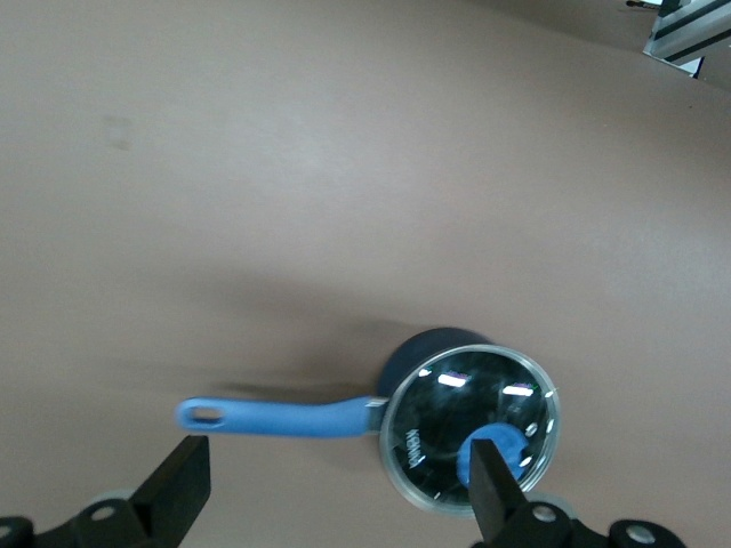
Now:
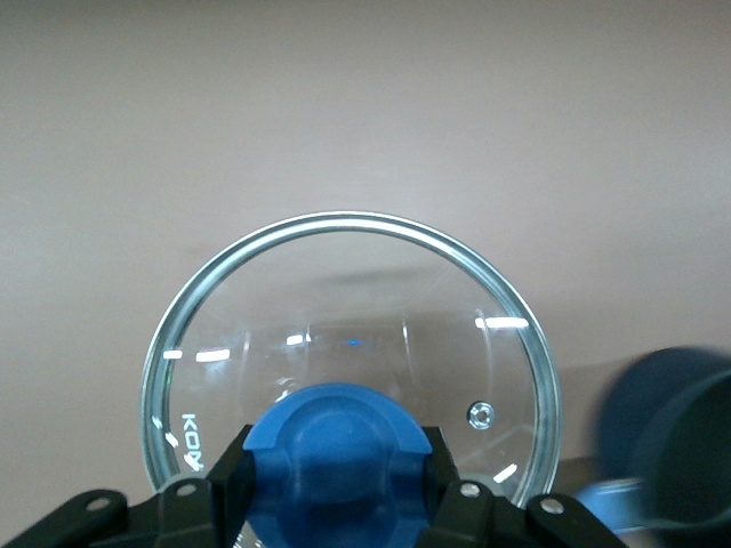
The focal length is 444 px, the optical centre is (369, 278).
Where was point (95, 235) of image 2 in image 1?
[23, 73]
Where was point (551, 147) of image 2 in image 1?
[431, 149]
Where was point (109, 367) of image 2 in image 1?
[4, 195]
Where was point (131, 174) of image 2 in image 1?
[76, 32]
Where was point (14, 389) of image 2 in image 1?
out of view
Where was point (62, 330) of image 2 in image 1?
out of view
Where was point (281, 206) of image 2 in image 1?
[206, 113]
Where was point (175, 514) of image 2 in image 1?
on the gripper
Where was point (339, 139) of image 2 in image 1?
[272, 78]
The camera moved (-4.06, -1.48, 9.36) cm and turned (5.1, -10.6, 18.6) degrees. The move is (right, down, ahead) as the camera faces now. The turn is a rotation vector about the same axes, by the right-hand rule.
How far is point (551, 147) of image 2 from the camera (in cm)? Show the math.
Same point in image 1: (431, 149)
Lens distortion: small
Corrected for the turn = (431, 149) rotated by (-5.1, 10.6, -18.6) degrees = (474, 160)
Parallax in x = 474 − 551 = -77 px
Pixels from centre = 474 − 369 = 105 px
Depth = (focal length × move right − pixels from centre × move ahead) ÷ parallax = (444 × (-4.06) − 105 × 9.36) ÷ (-77) = (-1802.64 − 982.8) ÷ (-77) = -2785.44 ÷ (-77) = 36.2 cm
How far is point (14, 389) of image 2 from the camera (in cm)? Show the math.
Same point in image 1: out of view, so can't triangulate
Depth by eye ≈ 37.8 cm
